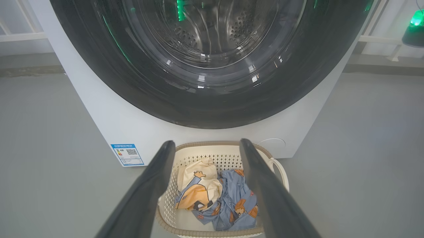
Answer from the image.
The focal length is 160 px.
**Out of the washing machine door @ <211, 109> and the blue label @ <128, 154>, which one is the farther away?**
The blue label

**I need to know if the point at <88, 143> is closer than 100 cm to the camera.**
Yes

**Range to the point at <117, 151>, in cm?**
Roughly 46.5 cm

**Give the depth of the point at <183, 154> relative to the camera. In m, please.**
Roughly 0.453 m

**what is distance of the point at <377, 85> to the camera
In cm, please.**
Roughly 102.6 cm

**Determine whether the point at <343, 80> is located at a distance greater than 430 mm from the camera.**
Yes

